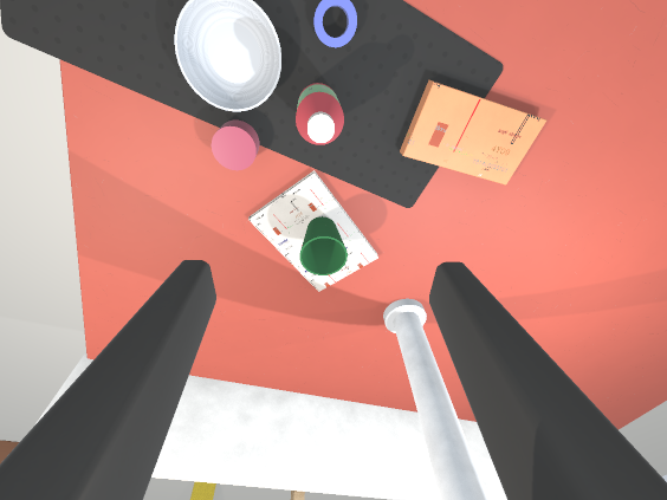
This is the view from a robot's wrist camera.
Looking from the camera, how much further away is pixel (483,452) than the bowl near (227,50)? Use inches. Round it. Answer in a sentence.

Pixel (483,452) is more remote from the camera than the bowl near (227,50) by 20in.

Is the bottle near (319,115) at a shallower depth than the box near (470,134)? (Y/N)

Y

how far away is the box near (470,134) from the bowl near (227,50)
Use inches. Round it. Answer in a sentence.

A straight line from the bowl near (227,50) to the box near (470,134) would be 14in long.

Distance of the book near (295,219) from camera < 9in? (Y/N)

N

Quick one: depth of the cylinder near (235,145)? Use inches. Round it. Answer in a sentence.

From where the picture was taken, the cylinder near (235,145) is about 18in away.

Quick one: depth of the cup near (324,250)? Use inches. Round it. Answer in a sentence.

The camera is separated from the cup near (324,250) by 22in.

i need the depth for pixel (658,150)
Use inches. Round it. Answer in a sentence.

The range from the camera to pixel (658,150) is 21in.

depth check: pixel (276,487) beyond pixel (37,383)? (Y/N)

N

